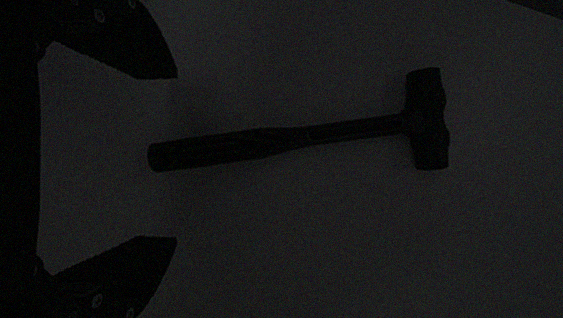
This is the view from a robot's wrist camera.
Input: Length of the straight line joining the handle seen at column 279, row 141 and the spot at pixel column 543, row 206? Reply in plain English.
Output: Measured in 3D, the distance from the handle seen at column 279, row 141 to the spot at pixel column 543, row 206 is 216 mm.
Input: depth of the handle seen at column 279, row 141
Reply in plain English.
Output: The handle seen at column 279, row 141 is at a depth of 194 mm.
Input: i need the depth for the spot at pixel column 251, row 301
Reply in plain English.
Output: Along the camera's viewing axis, the spot at pixel column 251, row 301 is 216 mm out.
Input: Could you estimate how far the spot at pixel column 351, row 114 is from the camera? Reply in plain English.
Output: Along the camera's viewing axis, the spot at pixel column 351, row 114 is 212 mm out.
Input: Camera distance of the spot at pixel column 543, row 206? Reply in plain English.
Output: The spot at pixel column 543, row 206 has a depth from the camera of 225 mm.
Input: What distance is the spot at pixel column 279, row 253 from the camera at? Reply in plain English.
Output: The estimated depth of the spot at pixel column 279, row 253 from the camera is 215 mm.
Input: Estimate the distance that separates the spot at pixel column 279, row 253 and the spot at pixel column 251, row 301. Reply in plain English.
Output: Going straight from the spot at pixel column 279, row 253 to the spot at pixel column 251, row 301 covers 42 mm.
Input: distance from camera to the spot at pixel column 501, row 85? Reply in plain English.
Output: The image puts the spot at pixel column 501, row 85 at a depth of 217 mm.
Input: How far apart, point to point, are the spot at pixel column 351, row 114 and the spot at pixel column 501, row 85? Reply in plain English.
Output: The Euclidean distance from the spot at pixel column 351, row 114 to the spot at pixel column 501, row 85 measures 118 mm.
